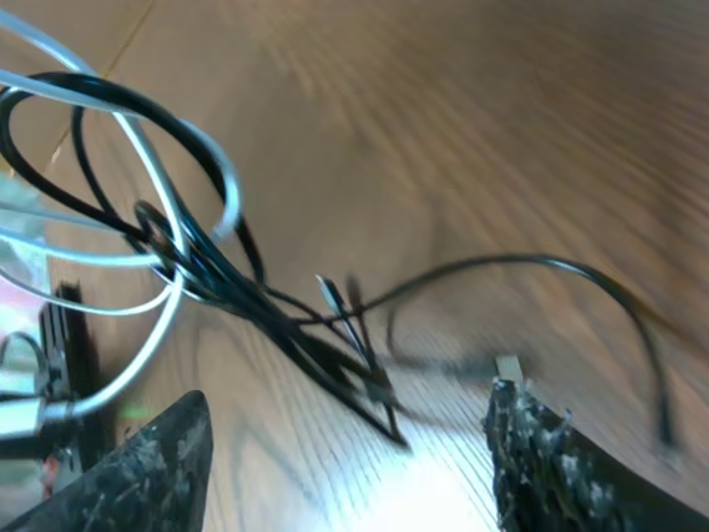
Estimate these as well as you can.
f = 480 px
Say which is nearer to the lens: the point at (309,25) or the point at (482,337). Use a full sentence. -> Comparing the point at (309,25) and the point at (482,337), the smaller distance from the camera belongs to the point at (482,337).
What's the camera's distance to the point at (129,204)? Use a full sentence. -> The distance from the camera to the point at (129,204) comes out to 59.5 centimeters.
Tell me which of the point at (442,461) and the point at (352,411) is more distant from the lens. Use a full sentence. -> Of the pair the point at (442,461) and the point at (352,411), the one farther out is the point at (352,411).
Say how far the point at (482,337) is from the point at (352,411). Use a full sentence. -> From the point at (482,337) to the point at (352,411) it is 9.8 centimeters.
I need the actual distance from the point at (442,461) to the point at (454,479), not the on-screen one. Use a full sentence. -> As the crow flies, the point at (442,461) to the point at (454,479) is 1.1 centimeters.
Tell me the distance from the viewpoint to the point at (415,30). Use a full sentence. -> Judging by eye, the point at (415,30) is 38.4 centimeters from the camera.
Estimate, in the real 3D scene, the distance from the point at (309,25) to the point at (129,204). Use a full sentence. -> The Euclidean distance from the point at (309,25) to the point at (129,204) measures 31.4 centimeters.
